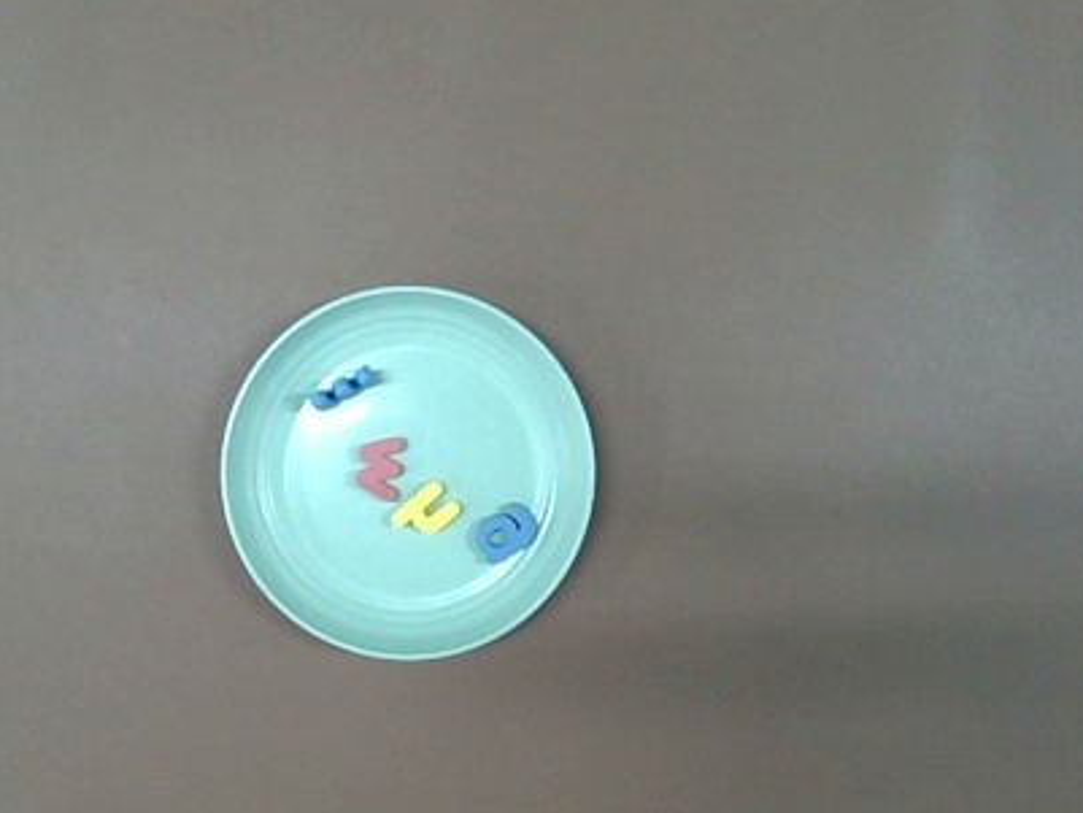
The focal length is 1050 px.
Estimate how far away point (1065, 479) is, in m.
0.57
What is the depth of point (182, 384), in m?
0.59
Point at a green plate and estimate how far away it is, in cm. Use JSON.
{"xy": [479, 398], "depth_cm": 57.1}
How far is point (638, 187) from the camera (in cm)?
56.7
